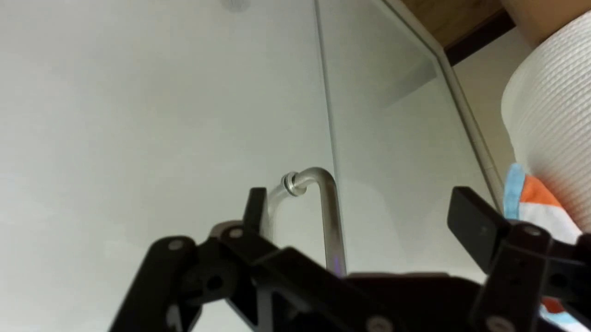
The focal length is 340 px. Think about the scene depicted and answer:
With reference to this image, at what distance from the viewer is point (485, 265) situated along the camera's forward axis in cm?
13.2

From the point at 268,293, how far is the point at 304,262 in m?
0.01

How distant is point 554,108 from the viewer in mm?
432

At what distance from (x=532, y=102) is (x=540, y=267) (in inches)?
17.98

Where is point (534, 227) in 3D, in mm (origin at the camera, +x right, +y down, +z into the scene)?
(83, 21, 119)

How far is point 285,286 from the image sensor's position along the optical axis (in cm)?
8.5

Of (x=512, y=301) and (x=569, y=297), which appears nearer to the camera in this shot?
(x=512, y=301)

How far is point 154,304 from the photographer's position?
3.29 inches

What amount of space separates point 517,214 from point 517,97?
0.17 meters

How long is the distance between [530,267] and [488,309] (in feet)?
0.09

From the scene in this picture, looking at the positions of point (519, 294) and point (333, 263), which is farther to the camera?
point (333, 263)

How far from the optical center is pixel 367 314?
0.236ft

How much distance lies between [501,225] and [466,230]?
0.79 inches

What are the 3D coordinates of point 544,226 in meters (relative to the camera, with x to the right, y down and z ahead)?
(0.327, 0.079, 0.450)

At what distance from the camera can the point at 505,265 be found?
0.09 m

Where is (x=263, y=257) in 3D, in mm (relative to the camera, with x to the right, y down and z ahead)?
(-10, 26, 96)

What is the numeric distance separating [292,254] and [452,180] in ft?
3.26

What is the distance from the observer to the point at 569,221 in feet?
1.43

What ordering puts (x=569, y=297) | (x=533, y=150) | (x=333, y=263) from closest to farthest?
(x=569, y=297) → (x=333, y=263) → (x=533, y=150)

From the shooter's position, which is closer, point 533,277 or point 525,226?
point 533,277

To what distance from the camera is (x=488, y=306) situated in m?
0.07

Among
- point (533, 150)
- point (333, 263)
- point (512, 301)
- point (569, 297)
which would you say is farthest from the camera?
point (533, 150)

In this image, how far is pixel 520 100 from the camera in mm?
475
